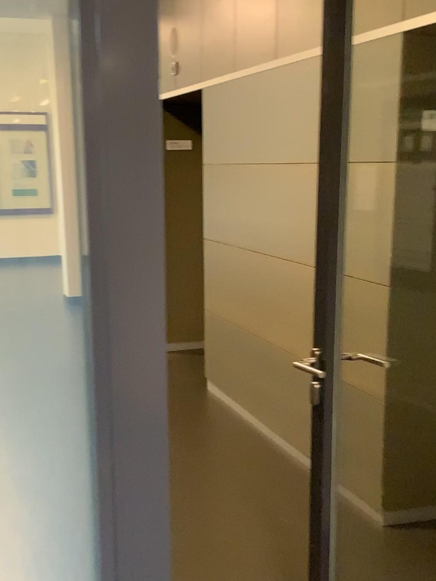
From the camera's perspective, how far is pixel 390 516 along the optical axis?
326 centimetres

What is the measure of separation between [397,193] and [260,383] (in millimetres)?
1666

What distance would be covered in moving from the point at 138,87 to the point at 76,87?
7 cm

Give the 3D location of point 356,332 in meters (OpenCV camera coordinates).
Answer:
(0.59, 0.18, 3.16)

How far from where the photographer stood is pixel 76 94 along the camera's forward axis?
0.81 meters

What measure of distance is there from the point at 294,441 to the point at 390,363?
101 cm

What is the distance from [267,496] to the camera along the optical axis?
3.52 m

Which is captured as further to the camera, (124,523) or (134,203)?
(124,523)

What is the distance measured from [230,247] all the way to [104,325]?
3.96 metres

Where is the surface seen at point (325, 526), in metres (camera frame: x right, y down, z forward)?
(0.31, 0.69, 2.12)

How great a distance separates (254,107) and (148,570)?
362 cm

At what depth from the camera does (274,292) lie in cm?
405

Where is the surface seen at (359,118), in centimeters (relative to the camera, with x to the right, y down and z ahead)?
(57, -69, 298)

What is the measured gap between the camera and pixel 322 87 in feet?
6.46

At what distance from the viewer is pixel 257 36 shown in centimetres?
409

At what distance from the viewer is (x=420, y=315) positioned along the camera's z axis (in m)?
3.15

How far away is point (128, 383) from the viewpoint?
87 cm

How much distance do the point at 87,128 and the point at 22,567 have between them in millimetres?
2655

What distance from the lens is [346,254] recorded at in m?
3.01
